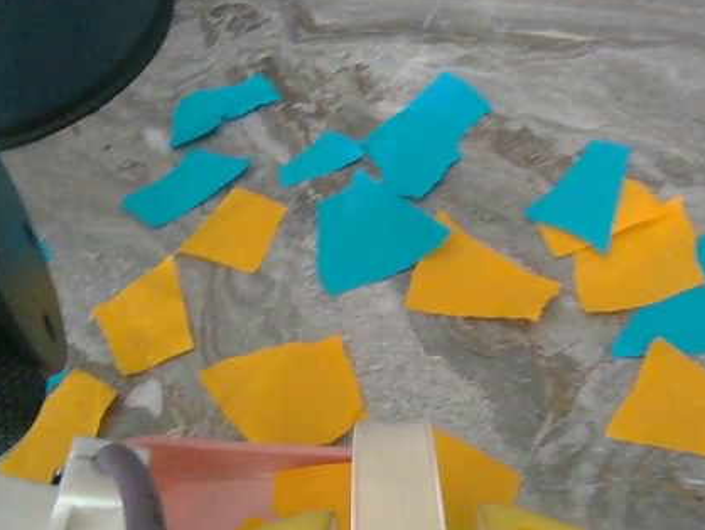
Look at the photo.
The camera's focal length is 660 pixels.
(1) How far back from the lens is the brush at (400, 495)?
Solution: 9.8 centimetres, roughly.
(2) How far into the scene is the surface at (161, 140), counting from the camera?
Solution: Maybe 43.5 centimetres.
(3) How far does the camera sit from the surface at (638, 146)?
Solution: 36.0 centimetres, roughly.
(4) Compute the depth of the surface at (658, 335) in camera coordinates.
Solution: Approximately 29.5 centimetres.
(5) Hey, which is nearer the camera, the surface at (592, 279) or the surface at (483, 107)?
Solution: The surface at (592, 279), by the look of it.
